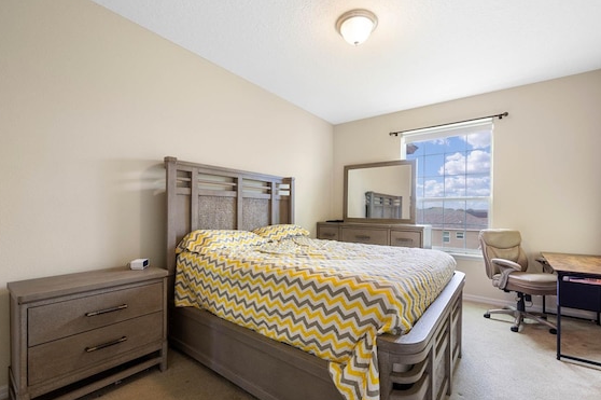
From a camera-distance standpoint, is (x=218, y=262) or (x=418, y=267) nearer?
(x=418, y=267)

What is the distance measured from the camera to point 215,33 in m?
2.42

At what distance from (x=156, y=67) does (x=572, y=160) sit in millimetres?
4570

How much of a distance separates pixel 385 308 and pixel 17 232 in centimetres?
232

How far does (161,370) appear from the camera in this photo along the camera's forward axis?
1996 millimetres

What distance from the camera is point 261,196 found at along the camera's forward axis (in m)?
3.27

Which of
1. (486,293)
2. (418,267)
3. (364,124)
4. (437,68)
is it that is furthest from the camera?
(364,124)

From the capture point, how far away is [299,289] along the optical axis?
1.45m

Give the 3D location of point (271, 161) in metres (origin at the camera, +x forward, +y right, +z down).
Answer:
(3.60, -0.38, -0.53)

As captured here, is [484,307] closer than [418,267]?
No

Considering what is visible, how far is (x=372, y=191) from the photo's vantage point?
14.2 feet

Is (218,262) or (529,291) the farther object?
(529,291)

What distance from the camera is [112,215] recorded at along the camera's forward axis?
219 centimetres

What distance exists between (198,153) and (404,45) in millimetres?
2290

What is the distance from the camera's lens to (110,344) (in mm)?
1754

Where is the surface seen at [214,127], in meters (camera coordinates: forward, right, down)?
(2.92, -0.93, -0.79)

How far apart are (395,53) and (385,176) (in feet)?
6.50

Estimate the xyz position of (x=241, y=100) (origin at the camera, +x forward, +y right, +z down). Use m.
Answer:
(3.20, -0.70, -1.19)

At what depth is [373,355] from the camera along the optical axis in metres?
1.13

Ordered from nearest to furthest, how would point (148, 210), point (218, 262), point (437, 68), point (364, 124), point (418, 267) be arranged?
point (418, 267)
point (218, 262)
point (148, 210)
point (437, 68)
point (364, 124)

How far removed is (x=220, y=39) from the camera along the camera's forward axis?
250cm

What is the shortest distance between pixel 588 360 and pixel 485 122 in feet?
9.13

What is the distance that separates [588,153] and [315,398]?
386 centimetres
